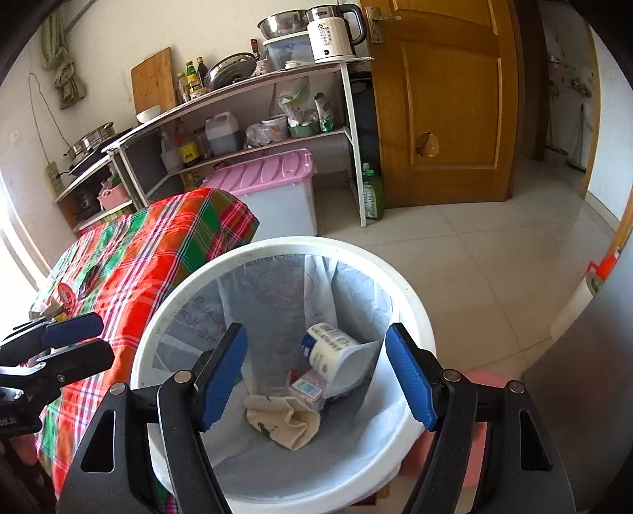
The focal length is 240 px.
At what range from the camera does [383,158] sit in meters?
0.978

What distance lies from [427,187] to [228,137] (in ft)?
3.279

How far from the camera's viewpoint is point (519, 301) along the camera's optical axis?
65.0 centimetres

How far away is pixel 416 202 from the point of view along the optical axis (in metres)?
1.104

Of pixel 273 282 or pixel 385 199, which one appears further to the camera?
pixel 385 199

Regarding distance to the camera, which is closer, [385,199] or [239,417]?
[239,417]

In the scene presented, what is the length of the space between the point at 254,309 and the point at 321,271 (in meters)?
0.091

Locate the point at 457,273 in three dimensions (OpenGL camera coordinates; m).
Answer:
(0.539, -0.025, -0.806)

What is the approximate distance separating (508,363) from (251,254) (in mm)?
777

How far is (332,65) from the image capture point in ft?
2.044

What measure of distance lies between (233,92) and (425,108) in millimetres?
781

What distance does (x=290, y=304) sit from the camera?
0.271 meters

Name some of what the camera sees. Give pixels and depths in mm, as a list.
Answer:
- cup [328, 348]: 227 mm
- bin [276, 246]: 244 mm

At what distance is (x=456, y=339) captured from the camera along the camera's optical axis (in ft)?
2.079

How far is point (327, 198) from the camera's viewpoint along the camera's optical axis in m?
1.290

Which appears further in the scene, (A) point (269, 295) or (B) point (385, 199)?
(B) point (385, 199)

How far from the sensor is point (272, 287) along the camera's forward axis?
26.3 cm

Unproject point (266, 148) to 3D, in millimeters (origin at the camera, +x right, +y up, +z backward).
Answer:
(-247, 599, -1125)
